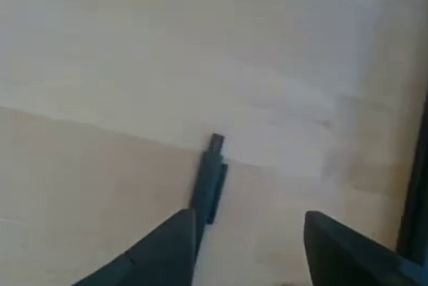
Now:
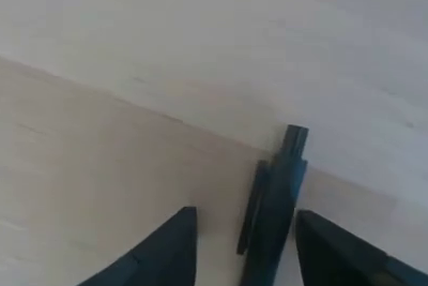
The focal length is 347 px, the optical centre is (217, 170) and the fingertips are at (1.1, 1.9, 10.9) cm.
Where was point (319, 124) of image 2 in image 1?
[225, 127]
